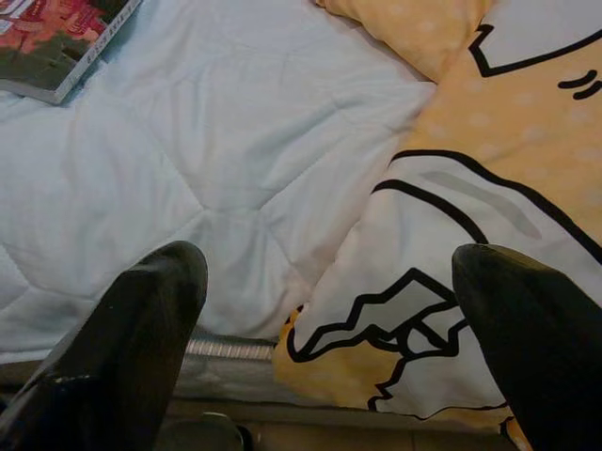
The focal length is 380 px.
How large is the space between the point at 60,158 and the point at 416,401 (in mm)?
277

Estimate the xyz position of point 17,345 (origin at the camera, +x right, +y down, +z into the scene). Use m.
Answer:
(-0.175, 0.075, 0.242)

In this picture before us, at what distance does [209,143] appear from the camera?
0.795ft

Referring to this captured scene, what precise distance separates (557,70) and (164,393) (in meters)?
0.269

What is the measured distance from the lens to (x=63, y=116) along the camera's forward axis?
241mm

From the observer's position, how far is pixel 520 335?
2.95 inches

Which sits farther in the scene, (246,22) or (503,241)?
(246,22)

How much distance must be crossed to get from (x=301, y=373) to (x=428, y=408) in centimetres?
9.7

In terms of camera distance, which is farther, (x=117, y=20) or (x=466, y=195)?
(x=117, y=20)

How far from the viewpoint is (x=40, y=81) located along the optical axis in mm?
241

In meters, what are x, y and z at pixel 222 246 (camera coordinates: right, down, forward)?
(-0.046, 0.013, 0.230)

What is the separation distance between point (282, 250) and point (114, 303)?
0.169 m

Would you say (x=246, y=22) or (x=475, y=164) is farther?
(x=246, y=22)

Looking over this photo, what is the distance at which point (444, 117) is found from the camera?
235mm

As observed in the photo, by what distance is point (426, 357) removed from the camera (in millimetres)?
234

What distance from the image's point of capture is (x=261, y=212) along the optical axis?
234 mm

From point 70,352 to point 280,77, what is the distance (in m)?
0.246

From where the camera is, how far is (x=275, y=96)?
0.262 meters

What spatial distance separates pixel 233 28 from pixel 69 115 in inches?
5.27

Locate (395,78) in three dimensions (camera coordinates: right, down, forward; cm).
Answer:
(6.9, -10.4, 27.3)

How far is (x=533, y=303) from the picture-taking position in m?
0.071
